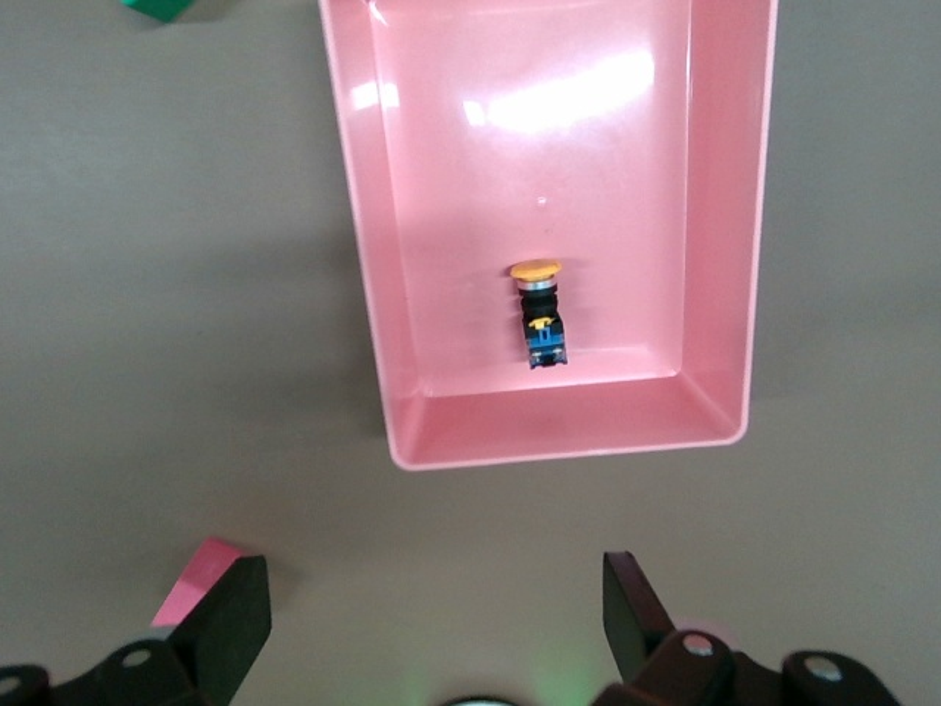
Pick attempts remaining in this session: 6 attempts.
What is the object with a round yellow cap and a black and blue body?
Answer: It is a push-button switch.
how much do i slide the jaws over and up or down so they're lined up on the bin at pixel [369, 265]
Give it in inches. Reply in plain English.
Answer: Shift 2.0 in to the left and 3.6 in up.
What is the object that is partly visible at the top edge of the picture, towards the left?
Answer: It is a green block.
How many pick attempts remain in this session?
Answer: 6 attempts
How far ahead of the fingertips, in the direction they point, is the button at pixel [541, 312] in inches? Reply in plain English.
Answer: I'd say 10.5 in.
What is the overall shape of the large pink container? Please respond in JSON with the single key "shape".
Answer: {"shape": "rectangular"}
